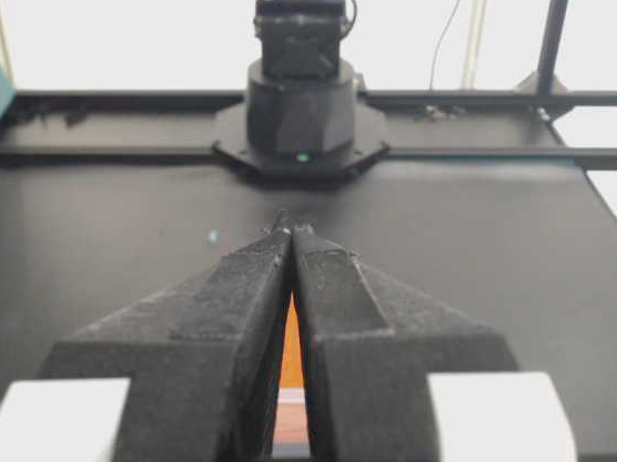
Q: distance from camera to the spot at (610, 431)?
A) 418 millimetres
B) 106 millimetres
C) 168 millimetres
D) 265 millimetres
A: A
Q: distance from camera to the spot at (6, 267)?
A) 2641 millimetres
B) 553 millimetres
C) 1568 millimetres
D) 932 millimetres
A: B
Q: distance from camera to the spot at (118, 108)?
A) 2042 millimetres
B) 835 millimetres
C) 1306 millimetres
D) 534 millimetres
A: B
